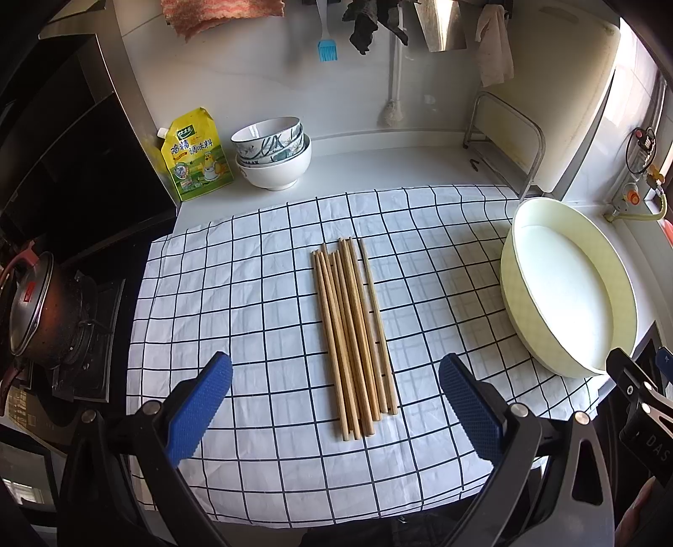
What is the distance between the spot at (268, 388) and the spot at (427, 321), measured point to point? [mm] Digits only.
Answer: 206
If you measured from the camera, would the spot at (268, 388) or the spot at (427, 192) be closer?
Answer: spot at (268, 388)
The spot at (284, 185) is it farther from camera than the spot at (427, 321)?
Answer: Yes.
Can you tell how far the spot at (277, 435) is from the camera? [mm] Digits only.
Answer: 240
